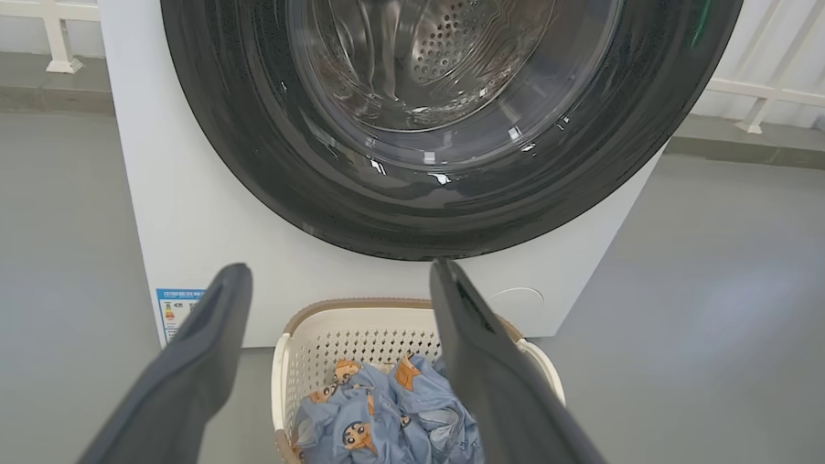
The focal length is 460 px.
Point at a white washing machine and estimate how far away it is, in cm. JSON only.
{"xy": [412, 49], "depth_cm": 45.7}
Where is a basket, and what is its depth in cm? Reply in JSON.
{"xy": [359, 329], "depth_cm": 56.5}
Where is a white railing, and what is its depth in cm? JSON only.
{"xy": [43, 8], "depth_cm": 110.1}
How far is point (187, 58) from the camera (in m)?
0.36
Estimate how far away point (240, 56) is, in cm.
37.2
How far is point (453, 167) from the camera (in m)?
0.48
